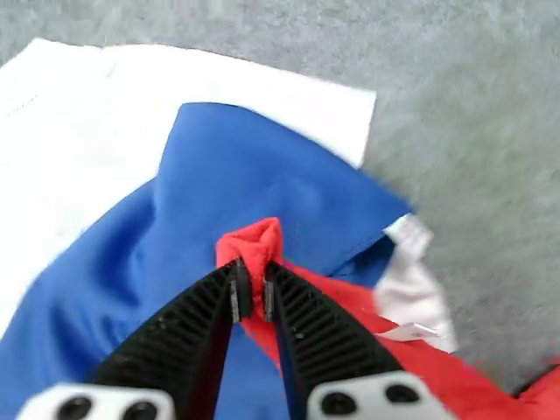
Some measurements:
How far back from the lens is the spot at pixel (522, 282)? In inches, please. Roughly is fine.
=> It's roughly 8 inches from the lens.
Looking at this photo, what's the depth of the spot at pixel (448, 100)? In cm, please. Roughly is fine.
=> The camera is 21 centimetres from the spot at pixel (448, 100).
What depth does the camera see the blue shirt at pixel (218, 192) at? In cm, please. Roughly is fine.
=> I'd estimate 18 centimetres.
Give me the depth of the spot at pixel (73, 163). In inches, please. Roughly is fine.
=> That's 8 inches.
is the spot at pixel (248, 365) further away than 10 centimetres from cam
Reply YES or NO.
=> YES.
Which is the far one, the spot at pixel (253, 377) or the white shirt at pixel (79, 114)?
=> The white shirt at pixel (79, 114) is further away.
